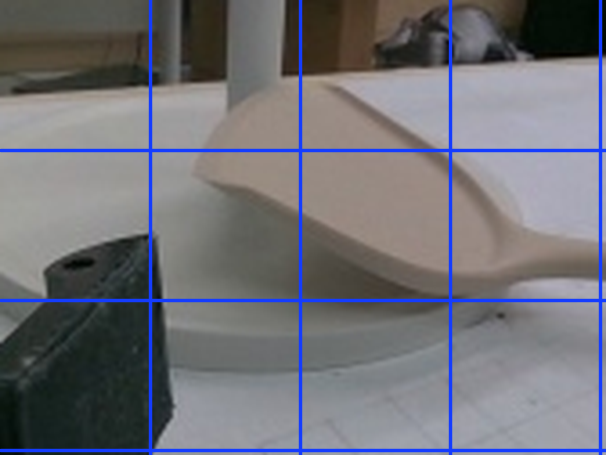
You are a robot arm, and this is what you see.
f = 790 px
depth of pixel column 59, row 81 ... 2384 millimeters
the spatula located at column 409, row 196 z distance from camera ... 247 millimeters
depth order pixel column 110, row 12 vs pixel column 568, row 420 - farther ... pixel column 110, row 12
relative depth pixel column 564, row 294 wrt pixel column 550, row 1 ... -2854 millimeters
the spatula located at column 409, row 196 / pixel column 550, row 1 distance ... 3167 millimeters
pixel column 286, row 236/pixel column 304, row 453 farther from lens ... pixel column 286, row 236
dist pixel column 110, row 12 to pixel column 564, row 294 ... 1885 millimeters
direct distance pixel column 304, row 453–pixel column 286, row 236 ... 94 millimeters
